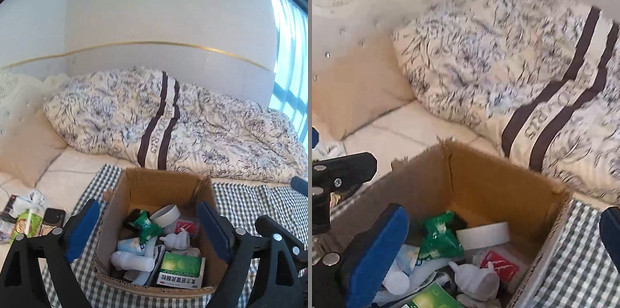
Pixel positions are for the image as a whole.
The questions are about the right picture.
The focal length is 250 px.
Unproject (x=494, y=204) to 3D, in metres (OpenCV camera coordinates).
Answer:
(0.046, 0.083, 0.411)

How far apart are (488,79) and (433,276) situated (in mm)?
590

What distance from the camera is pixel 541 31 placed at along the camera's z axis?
0.702 m

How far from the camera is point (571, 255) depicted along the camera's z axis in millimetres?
375

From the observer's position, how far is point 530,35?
2.370ft

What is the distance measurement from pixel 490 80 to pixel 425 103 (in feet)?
0.705

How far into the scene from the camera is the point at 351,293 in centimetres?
7.1

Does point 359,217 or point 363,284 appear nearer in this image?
point 363,284

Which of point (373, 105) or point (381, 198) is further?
point (373, 105)

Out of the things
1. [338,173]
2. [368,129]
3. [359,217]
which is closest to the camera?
[338,173]

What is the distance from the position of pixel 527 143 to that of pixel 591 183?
17.3cm

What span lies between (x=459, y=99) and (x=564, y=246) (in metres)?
0.460

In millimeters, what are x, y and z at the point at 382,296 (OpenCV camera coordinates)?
(-107, 173, 263)

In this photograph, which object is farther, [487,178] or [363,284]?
[487,178]

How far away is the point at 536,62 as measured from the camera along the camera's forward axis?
2.357 ft

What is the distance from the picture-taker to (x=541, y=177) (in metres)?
0.325

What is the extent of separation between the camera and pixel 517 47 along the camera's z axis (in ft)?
2.445

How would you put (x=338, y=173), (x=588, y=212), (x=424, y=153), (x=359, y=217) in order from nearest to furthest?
(x=338, y=173), (x=359, y=217), (x=424, y=153), (x=588, y=212)

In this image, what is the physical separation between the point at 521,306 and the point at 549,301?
0.130 m

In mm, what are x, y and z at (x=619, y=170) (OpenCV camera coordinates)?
(303, 38, 437)

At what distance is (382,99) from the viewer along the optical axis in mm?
797

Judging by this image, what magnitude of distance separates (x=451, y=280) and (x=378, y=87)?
0.681 metres

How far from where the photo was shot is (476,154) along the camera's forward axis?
14.96 inches
